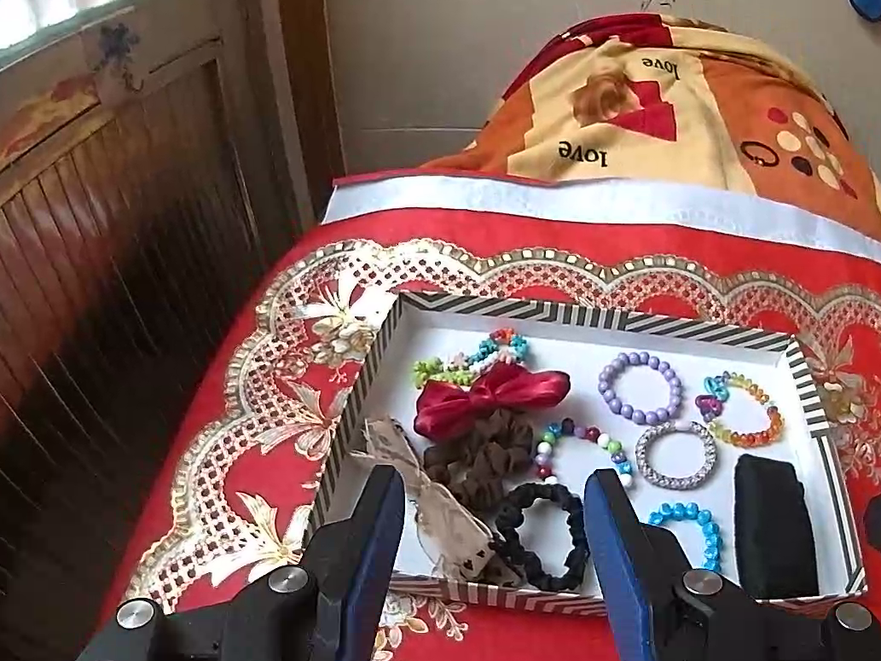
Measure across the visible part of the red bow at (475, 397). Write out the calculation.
Real size ~ 10.1 cm
Endpoints: (416, 416), (559, 371)
Apparent size = sqrt((559 - 416)**2 + (416 - 371)**2) = 150 px
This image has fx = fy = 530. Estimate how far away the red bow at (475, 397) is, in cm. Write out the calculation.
Distance = focal length * real size / apparent size = 530 * 10.1 / 150 = 35.7 cm
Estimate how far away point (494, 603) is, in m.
0.264
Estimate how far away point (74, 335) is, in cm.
35.3
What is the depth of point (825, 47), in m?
0.573
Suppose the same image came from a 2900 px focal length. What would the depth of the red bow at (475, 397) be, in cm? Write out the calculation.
Distance = focal length * real size / apparent size = 2900 * 10.1 / 150 = 195.3 cm
